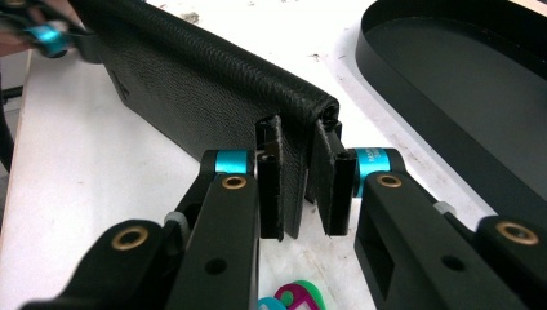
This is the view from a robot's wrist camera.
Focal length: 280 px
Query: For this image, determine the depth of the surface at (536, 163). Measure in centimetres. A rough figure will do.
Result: 19 cm
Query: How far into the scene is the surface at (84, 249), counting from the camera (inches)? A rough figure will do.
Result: 6 in
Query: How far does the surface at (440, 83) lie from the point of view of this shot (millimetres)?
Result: 238 mm
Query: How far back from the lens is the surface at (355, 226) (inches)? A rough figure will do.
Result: 6 in
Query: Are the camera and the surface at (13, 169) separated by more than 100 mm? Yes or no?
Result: yes
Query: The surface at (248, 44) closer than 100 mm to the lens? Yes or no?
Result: no
